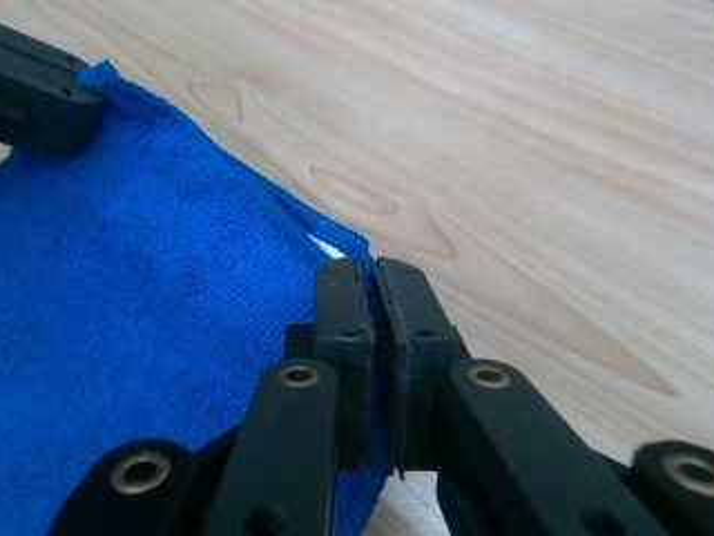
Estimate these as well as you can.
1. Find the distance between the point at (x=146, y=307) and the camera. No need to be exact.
Around 13 centimeters.
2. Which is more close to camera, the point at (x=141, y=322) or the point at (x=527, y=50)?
The point at (x=141, y=322) is nearer.
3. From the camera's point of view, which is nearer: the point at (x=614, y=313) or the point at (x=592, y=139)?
The point at (x=614, y=313), by the look of it.
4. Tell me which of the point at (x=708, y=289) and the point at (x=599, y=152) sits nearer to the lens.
The point at (x=708, y=289).
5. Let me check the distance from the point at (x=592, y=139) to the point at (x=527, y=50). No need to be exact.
It's about 5 centimeters.
